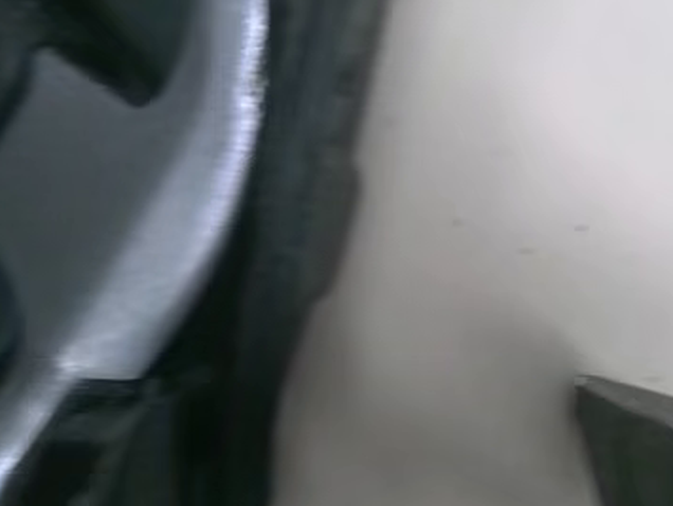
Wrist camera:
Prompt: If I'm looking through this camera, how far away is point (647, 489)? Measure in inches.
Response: around 3.1in

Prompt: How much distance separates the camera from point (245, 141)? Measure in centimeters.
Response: around 8.8cm

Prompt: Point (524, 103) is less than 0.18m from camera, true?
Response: yes

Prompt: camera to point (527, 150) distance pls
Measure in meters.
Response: around 0.108m

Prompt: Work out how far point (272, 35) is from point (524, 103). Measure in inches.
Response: around 1.6in

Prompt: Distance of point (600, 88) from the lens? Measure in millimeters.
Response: around 106mm

